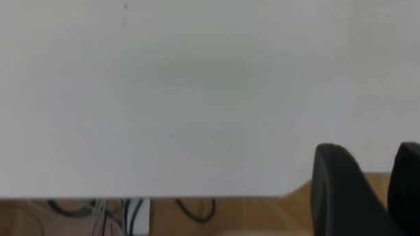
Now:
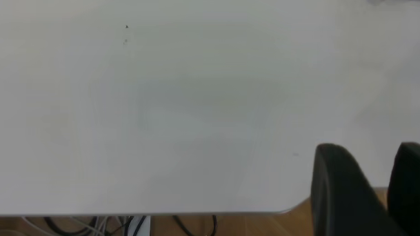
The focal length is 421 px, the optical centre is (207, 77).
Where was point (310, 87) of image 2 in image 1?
[311, 70]
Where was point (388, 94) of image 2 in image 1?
[391, 77]
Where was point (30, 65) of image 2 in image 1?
[26, 46]
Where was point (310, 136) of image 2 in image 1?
[310, 120]
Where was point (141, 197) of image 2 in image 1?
[139, 181]
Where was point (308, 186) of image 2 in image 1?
[308, 170]
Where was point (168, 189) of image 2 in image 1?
[167, 172]
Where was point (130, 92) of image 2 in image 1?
[127, 74]
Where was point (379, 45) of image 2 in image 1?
[383, 27]
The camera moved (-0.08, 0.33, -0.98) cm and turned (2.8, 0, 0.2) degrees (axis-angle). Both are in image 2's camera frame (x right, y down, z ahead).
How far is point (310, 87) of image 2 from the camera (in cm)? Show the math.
Match in image 1: (311, 70)
Lens distortion: small
Without the rotation = (311, 70) rotated by (-2.8, 0, -0.2) degrees = (311, 90)
Shift in y = 90 - 87 = 3 px, too small to triangulate
Estimated depth: about 50.4 cm
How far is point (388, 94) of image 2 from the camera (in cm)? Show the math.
Match in image 1: (391, 77)
Lens distortion: small
Without the rotation = (391, 77) rotated by (-2.8, 0, -0.2) degrees = (391, 97)
Shift in x = 391 - 388 = 3 px, too small to triangulate
Estimated depth: about 49.8 cm
